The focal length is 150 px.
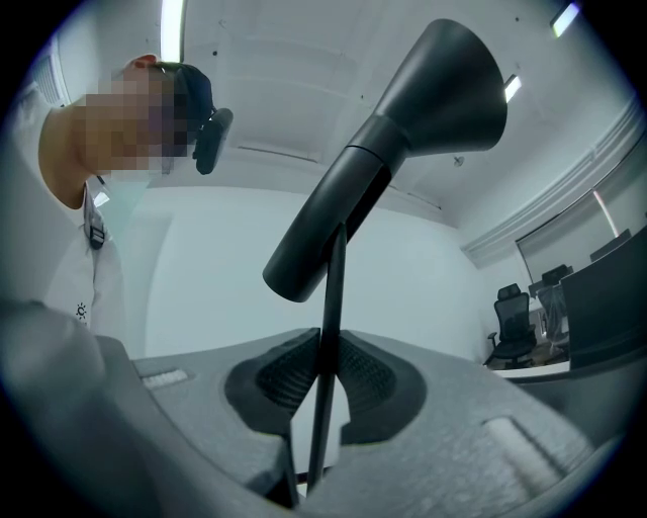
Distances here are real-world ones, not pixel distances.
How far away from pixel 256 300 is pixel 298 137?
242.5 centimetres

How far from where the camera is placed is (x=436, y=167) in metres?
2.30

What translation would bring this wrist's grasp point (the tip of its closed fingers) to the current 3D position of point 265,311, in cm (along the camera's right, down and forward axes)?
(-43.1, 35.2, 94.1)

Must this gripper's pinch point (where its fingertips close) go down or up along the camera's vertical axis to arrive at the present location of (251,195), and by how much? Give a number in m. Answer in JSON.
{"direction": "up", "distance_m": 0.684}

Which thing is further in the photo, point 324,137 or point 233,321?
point 324,137

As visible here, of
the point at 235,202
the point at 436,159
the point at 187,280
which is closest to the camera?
the point at 187,280

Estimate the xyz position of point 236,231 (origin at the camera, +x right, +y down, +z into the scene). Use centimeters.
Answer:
(-78.9, -22.2, 123.7)

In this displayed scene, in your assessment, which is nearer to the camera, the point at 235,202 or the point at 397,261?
the point at 235,202

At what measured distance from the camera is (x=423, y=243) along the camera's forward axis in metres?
1.97

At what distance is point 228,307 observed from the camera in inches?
38.26

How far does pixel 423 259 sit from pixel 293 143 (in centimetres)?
262.8

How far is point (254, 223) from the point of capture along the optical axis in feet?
4.34

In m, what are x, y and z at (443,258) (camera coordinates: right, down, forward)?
(1.821, 0.037, 2.006)

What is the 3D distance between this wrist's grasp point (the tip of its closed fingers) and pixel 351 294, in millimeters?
1260

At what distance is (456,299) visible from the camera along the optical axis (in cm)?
174.7

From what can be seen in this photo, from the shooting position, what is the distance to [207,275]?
1006mm

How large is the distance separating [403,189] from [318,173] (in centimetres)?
171.9

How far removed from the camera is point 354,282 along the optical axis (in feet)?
4.50

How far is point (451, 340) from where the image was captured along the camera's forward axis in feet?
4.73

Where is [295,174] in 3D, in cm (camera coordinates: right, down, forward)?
(-44.8, -125.3, 216.1)

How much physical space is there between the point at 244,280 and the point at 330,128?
90.31 inches

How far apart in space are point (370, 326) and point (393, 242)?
3.418 ft

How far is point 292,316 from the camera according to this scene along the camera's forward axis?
109.1 cm

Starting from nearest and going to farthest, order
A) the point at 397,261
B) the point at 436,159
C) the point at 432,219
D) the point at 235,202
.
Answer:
the point at 235,202 → the point at 397,261 → the point at 436,159 → the point at 432,219

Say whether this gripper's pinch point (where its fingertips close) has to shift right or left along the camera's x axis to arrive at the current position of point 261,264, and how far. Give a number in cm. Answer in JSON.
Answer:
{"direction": "left", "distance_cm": 51.0}

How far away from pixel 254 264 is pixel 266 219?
0.47 m

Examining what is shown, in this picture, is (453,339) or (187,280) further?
(453,339)
